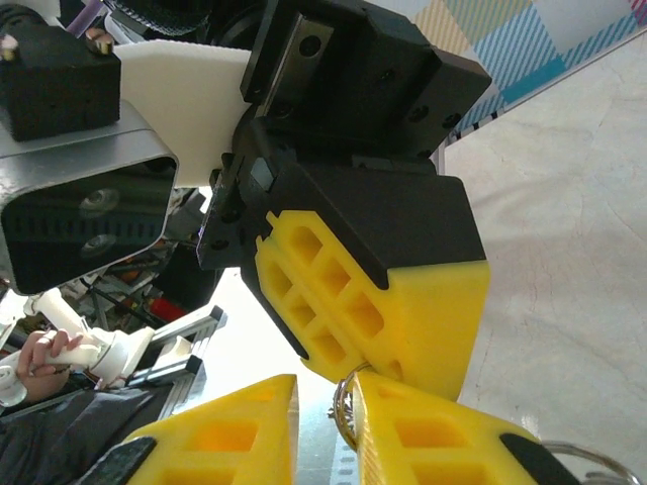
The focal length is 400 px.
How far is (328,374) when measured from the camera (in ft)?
0.37

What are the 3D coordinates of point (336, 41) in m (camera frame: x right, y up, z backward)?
(0.005, 0.053, -0.103)

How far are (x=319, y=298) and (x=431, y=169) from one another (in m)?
0.06

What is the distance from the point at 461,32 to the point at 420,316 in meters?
0.60

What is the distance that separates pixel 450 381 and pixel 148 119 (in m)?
0.10

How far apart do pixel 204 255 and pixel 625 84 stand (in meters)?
0.49

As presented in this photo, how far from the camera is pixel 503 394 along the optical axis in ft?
1.02

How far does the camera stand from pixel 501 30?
55.5 centimetres

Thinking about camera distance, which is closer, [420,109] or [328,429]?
[420,109]

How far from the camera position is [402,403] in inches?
2.91

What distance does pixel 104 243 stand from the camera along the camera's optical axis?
10.2 cm

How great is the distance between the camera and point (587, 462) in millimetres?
249

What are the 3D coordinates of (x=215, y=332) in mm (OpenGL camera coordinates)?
(-204, -176, -784)

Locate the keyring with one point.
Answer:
(340, 401)

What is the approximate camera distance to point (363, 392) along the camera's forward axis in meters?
0.08

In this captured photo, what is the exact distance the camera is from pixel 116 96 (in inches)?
3.32

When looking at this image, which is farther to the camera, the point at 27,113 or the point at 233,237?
the point at 233,237

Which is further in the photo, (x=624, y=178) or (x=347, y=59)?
(x=624, y=178)
